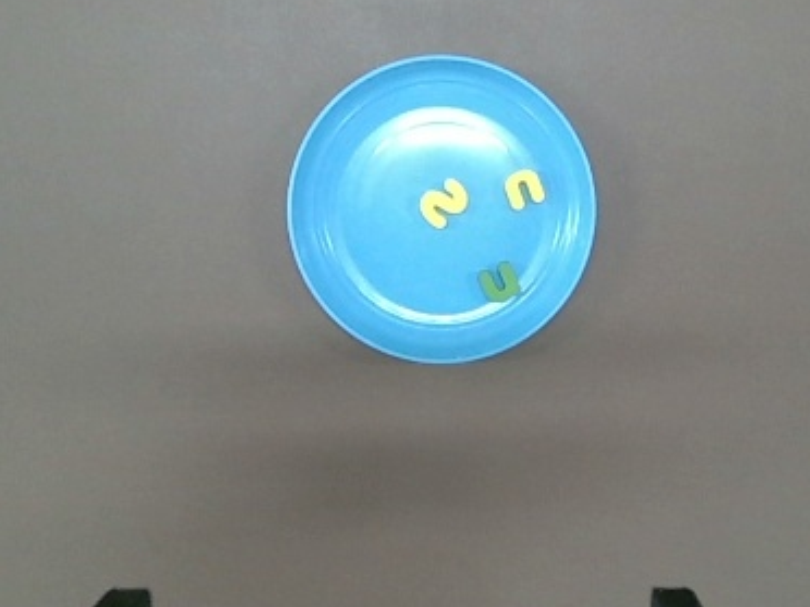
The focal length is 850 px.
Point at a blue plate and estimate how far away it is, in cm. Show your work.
Pixel: (384, 138)
Opposite edges: (332, 100), (551, 319)
Apparent span = √((551 - 332)² + (319 - 100)²) = 310 px
Physical span ≈ 19.9 cm
Depth = focal length × physical span / apparent span = 850 × 19.9 / 310 = 54.6 cm
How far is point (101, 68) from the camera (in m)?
0.54
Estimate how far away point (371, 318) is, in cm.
55.9
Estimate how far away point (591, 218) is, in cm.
54.3
